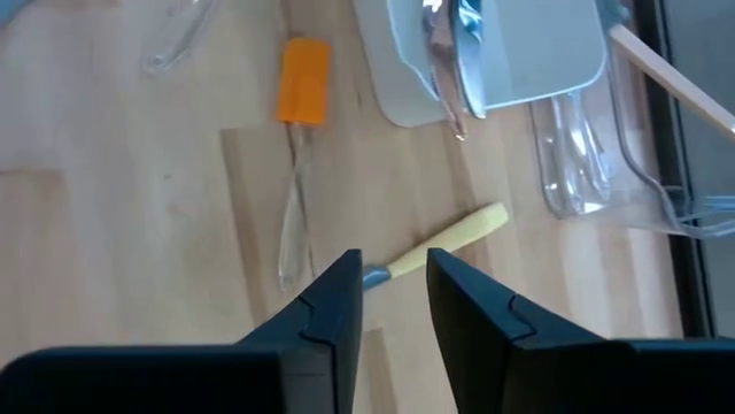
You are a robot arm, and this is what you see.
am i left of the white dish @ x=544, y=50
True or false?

true

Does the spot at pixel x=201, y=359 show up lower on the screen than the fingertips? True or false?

true

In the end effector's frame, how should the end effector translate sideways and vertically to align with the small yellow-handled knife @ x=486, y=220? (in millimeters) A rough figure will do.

83 mm to the right, 59 mm down

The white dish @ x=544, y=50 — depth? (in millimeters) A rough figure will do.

roughly 277 mm

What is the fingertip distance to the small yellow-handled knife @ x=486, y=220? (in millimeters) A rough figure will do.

roughly 203 mm

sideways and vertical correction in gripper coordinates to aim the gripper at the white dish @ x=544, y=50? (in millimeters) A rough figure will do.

122 mm to the right, 66 mm up

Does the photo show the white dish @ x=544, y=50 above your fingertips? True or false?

true

